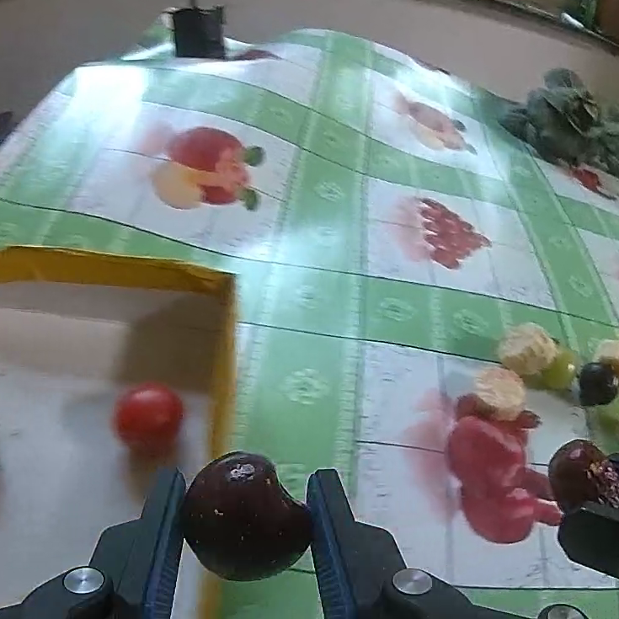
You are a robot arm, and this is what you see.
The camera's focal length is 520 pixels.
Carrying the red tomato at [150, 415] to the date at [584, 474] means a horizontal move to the right in the frame.
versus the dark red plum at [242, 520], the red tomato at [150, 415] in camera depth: farther
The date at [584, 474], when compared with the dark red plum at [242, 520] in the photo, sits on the right.
